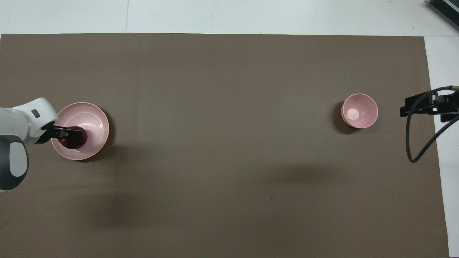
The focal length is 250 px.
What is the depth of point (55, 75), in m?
0.898
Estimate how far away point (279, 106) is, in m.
0.895
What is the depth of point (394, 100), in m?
0.893
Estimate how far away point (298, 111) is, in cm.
89.3
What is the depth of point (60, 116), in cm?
85.6
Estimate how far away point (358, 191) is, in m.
0.855
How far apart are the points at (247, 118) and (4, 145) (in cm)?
65.3
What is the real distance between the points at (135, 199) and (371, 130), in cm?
86.7
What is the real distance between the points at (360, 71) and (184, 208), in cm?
81.1
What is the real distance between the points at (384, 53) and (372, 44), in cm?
5.6
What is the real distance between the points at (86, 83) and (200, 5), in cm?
51.5
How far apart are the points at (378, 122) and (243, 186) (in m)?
0.534
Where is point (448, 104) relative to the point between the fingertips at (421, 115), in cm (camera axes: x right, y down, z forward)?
-3.3, -1.4, -10.3
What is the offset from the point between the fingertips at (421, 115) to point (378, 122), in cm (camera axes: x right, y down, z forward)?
10.9, 0.5, 33.9
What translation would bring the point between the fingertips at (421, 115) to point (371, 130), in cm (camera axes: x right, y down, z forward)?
8.7, 3.5, 34.4
